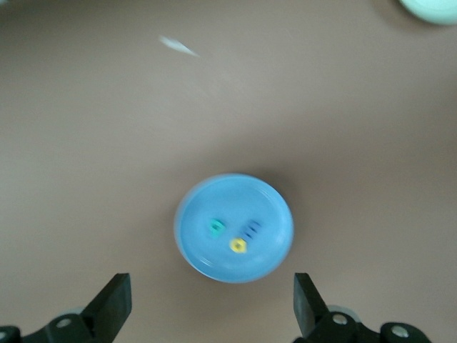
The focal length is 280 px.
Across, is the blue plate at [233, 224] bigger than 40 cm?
no
